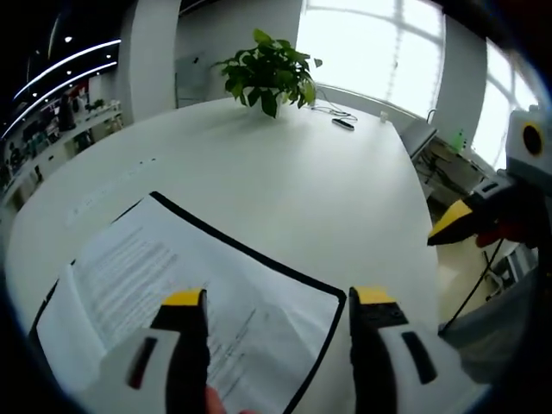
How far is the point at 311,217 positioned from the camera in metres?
0.248

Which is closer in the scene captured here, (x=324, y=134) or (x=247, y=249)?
(x=247, y=249)

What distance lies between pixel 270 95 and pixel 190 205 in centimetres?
47.1

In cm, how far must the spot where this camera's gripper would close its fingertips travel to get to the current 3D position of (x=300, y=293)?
4.5

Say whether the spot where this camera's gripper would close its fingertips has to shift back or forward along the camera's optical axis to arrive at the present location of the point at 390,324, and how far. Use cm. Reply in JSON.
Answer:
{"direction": "back", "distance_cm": 6.1}

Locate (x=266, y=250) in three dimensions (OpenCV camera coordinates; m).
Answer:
(-0.014, 0.049, 0.200)

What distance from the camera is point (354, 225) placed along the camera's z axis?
0.244 meters

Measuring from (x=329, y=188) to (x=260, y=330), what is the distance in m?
0.252

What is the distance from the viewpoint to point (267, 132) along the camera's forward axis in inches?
20.12

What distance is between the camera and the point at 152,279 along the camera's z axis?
14.2 cm

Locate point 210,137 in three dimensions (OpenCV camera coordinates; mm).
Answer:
(-188, -191, 451)

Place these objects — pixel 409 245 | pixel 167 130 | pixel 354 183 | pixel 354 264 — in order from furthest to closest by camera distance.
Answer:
pixel 167 130 → pixel 354 183 → pixel 409 245 → pixel 354 264

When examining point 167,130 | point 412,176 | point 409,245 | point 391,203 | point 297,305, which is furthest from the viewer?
point 167,130

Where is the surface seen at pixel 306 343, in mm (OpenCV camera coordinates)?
(22, 108, 113)

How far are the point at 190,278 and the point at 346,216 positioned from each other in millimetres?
221

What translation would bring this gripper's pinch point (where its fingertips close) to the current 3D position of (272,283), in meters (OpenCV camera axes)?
(-0.008, 0.012, 0.041)

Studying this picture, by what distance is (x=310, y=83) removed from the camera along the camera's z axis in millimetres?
561

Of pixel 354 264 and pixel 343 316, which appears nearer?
pixel 343 316

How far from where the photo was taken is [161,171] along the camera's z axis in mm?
306

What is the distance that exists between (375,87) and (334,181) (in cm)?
205.0

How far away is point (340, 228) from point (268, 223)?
0.319 feet

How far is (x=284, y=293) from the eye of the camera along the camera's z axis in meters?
0.149

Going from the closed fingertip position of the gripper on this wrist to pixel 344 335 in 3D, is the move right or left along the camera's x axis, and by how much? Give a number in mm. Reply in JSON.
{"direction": "right", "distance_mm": 58}

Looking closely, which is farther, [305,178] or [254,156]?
[254,156]

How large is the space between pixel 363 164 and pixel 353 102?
1826 mm

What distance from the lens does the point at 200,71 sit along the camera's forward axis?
2142 millimetres

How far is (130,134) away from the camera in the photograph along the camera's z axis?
502 millimetres
